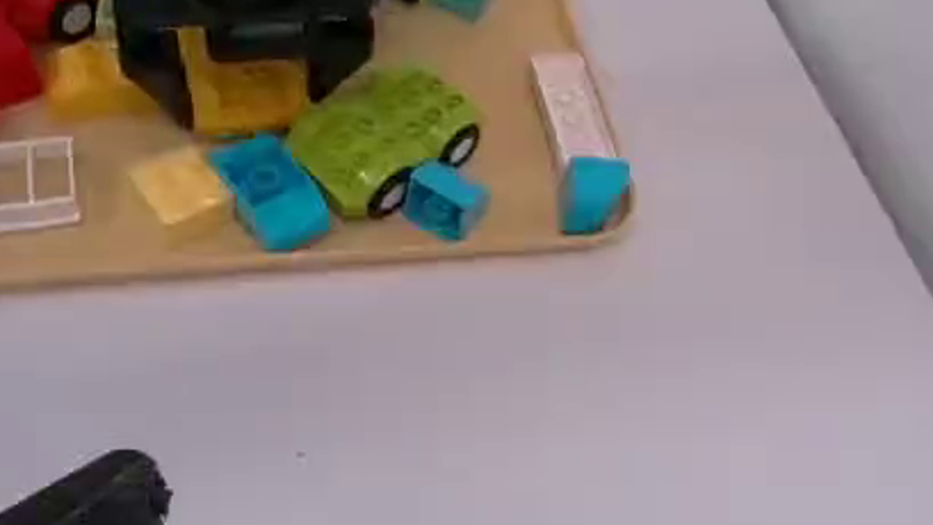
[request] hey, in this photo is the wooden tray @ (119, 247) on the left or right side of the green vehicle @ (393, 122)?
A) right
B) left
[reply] B
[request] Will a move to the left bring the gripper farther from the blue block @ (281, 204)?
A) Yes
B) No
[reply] B
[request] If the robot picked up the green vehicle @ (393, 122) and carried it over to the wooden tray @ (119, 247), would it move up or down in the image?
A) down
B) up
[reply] A
